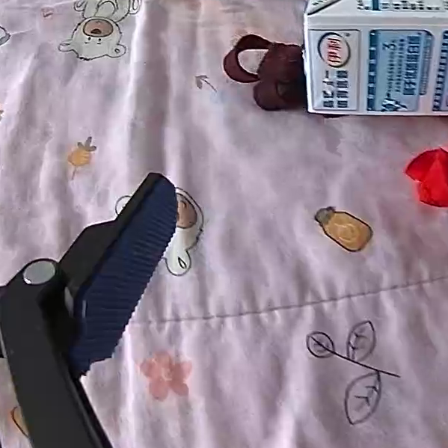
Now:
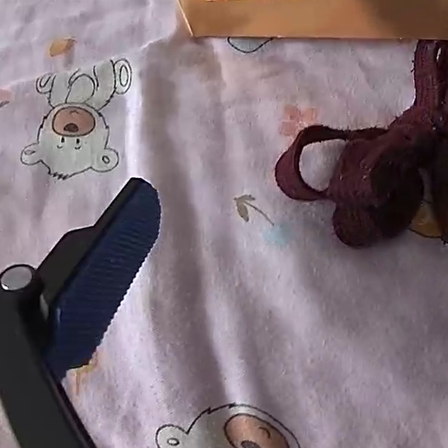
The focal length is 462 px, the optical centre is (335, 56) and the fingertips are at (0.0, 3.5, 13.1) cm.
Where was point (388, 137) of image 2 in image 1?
[296, 48]
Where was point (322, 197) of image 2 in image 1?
[249, 77]
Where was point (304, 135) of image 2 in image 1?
[242, 40]
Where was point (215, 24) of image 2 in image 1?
out of view
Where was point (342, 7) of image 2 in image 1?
out of view
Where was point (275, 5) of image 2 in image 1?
out of view
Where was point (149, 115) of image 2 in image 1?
[149, 27]
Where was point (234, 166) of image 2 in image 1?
[198, 58]
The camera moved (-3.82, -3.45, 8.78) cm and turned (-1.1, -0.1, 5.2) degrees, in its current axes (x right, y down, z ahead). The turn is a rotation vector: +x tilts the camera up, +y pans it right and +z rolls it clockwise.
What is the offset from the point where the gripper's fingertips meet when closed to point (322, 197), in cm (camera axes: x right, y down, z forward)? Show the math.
In image 1: (249, 77)
Lens distortion: small
With the camera's turn undone = (249, 77) rotated by (1.1, 0.1, -5.2) degrees = (252, 76)
Parallax in y = 76 − 197 = -121 px
Pixels from centre = 76 − 56 = 20 px
Depth = (focal length × move down − pixels from centre × move ahead) / parallax = (462 × (-3.45) − 20 × 8.78) / (-121) = (-1593.9 − 175.6) / (-121) = -1769.5 / (-121) = 14.6 cm
Right of the camera = (x − centre x) × depth / focal length = (322 − 335) × 14.6 / 462 = -0.4 cm
Down from the camera = (y − centre y) × depth / focal length = (197 − 56) × 14.6 / 462 = 4.5 cm
From the fingertips = (right, down, depth) − fingertips = (-0.4, 4.5, 14.6) − (0.0, 3.5, 13.1) = (-0.4, 1.0, 1.5) cm
Would the fingertips close on that exact spot? maybe
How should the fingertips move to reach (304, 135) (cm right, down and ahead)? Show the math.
In image 1: (242, 40)
Lens distortion: small
With the camera's turn undone = (242, 40) rotated by (1.1, 0.1, -5.2) degrees = (241, 40)
Parallax in y = 40 − 135 = -95 px
Pixels from centre = 40 − 56 = -16 px
Depth = (focal length × move down − pixels from centre × move ahead) / parallax = (462 × (-3.45) − (-16) × 8.78) / (-95) = (-1593.9 − (-140.48)) / (-95) = -1453.42 / (-95) = 15.3 cm
Right of the camera = (x − centre x) × depth / focal length = (304 − 335) × 15.3 / 462 = -1.0 cm
Down from the camera = (y − centre y) × depth / focal length = (135 − 56) × 15.3 / 462 = 2.6 cm
From the fingertips = (right, down, depth) − fingertips = (-1.0, 2.6, 15.3) − (0.0, 3.5, 13.1) = (-1.0, -0.9, 2.2) cm
Would the fingertips close on that exact spot? no
